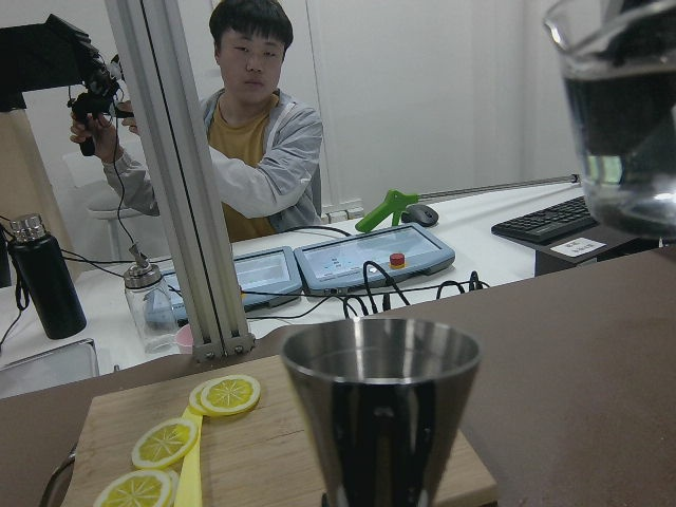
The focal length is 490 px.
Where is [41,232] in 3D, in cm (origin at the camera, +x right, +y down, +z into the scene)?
(-51.6, -4.0, 85.2)

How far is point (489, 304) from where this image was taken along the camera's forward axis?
0.62m

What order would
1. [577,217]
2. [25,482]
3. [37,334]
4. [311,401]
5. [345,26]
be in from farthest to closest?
[345,26], [577,217], [37,334], [25,482], [311,401]

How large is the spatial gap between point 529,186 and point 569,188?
102 millimetres

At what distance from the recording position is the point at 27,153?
1.03m

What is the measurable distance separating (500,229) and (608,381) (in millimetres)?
658

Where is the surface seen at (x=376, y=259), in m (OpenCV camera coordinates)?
(0.076, 0.006, 0.988)

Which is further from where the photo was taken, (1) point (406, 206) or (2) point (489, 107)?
(2) point (489, 107)

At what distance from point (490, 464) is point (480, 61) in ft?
7.99

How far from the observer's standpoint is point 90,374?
0.71 metres

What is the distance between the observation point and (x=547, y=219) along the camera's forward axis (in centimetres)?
107.9

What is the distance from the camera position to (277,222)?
135.7cm

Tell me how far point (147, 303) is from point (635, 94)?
0.69 metres

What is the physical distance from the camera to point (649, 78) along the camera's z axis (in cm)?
14.1

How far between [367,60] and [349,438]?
2454mm

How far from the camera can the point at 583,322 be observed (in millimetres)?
563

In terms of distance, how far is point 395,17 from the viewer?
2.35 m

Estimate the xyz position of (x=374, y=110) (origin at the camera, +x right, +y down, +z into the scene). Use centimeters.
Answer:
(18.1, -73.7, 248.3)

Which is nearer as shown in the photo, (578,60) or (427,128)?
(578,60)

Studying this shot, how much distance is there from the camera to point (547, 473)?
378mm

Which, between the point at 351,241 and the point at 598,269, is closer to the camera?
the point at 598,269

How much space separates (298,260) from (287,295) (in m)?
0.14

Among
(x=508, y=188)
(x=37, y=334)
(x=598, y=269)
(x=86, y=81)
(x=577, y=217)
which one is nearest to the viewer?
(x=598, y=269)
